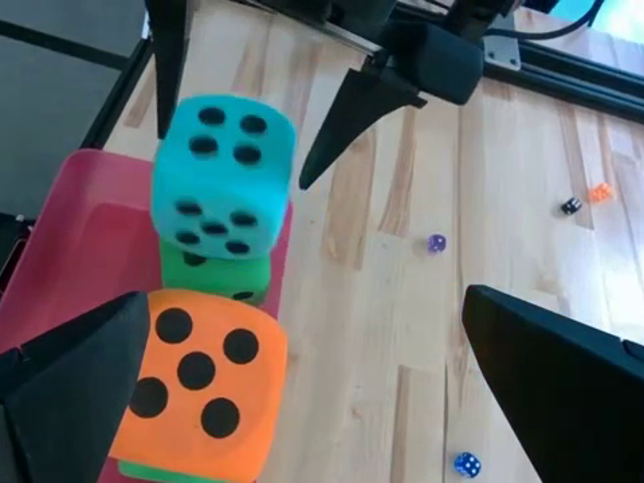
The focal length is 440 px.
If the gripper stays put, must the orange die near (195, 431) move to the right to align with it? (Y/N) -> Y
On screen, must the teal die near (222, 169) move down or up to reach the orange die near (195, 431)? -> Down
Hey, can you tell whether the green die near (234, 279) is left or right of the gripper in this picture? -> Left
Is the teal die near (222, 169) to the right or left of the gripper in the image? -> Left
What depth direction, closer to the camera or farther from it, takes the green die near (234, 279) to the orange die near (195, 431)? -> Closer
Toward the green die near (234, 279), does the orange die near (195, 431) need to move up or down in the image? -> Up
